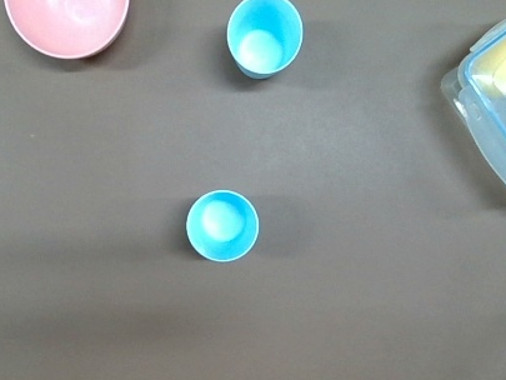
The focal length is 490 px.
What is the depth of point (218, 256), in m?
0.567
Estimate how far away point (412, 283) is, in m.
0.603
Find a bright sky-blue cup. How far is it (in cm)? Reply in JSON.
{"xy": [266, 28], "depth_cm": 53.9}
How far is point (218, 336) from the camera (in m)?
0.622
